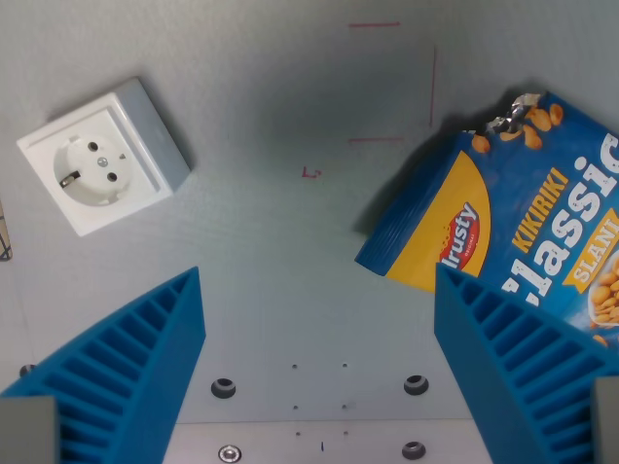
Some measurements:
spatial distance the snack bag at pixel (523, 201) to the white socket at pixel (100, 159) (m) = 0.252
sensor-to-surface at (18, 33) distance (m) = 0.337
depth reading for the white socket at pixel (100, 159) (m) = 0.341
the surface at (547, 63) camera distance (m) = 0.350
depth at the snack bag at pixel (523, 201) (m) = 0.363
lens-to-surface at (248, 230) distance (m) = 0.392
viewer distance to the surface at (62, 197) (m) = 0.338
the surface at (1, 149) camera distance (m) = 0.365
